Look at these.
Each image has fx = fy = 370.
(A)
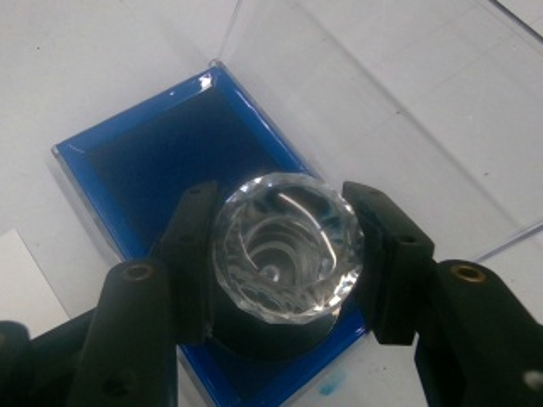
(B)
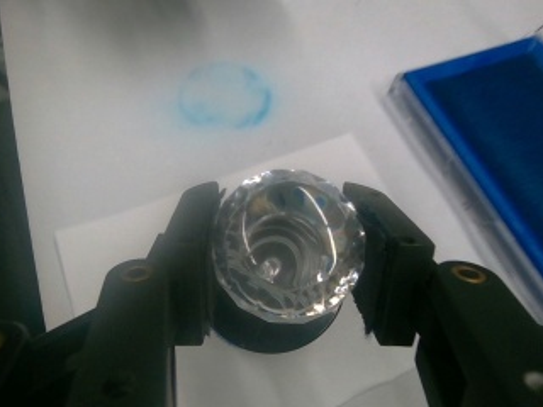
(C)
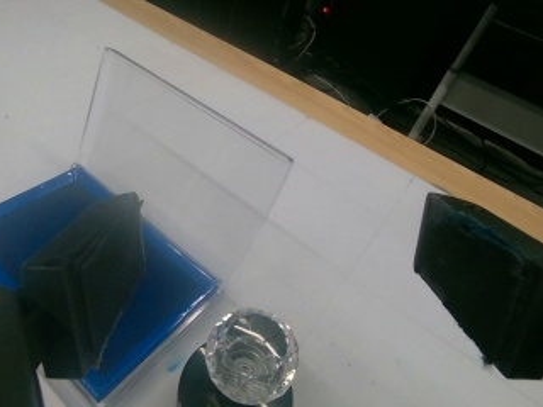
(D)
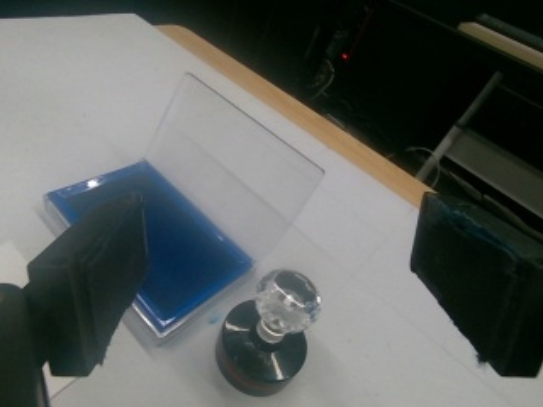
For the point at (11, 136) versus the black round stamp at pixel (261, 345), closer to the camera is the black round stamp at pixel (261, 345).
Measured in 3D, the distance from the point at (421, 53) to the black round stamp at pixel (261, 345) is one hundred seventy-seven centimetres.
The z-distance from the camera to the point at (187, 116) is twenty-nine centimetres.
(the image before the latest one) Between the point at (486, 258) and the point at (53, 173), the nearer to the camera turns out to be the point at (486, 258).
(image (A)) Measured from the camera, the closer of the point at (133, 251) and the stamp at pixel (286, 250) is the stamp at pixel (286, 250).
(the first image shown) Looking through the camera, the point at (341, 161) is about eighteen centimetres away.
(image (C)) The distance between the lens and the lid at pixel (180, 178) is twenty-two centimetres.
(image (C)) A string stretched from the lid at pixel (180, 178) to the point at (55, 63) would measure twenty-four centimetres.
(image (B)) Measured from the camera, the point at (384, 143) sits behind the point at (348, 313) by four centimetres.
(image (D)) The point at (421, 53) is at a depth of one hundred sixty-six centimetres.
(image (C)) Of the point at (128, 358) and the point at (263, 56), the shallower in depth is the point at (128, 358).
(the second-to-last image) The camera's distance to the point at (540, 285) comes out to seven centimetres.
